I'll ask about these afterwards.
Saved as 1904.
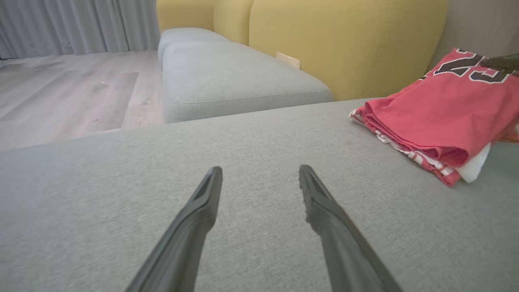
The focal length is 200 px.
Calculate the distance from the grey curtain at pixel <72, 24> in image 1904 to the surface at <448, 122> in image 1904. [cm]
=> 397.9 cm
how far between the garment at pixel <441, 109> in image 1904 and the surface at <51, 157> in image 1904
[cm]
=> Around 53.2 cm.
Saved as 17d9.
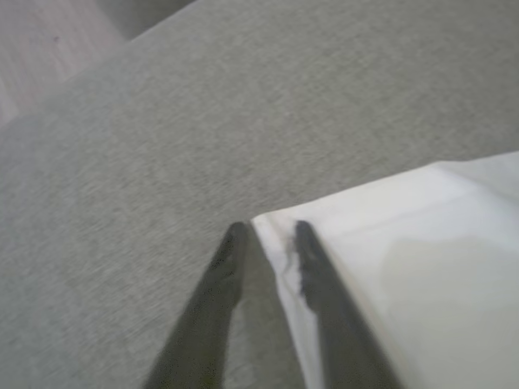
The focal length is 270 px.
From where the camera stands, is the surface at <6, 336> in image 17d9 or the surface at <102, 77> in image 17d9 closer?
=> The surface at <6, 336> in image 17d9 is nearer the lens.
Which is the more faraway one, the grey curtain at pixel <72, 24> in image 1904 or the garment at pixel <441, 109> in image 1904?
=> That's the grey curtain.
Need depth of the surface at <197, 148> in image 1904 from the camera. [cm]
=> 26.7 cm.
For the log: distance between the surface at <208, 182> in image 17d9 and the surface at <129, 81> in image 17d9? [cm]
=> It comes to 6.5 cm.
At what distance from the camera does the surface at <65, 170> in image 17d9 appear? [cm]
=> About 11.7 cm.
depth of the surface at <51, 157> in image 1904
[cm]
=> 24.9 cm or so.
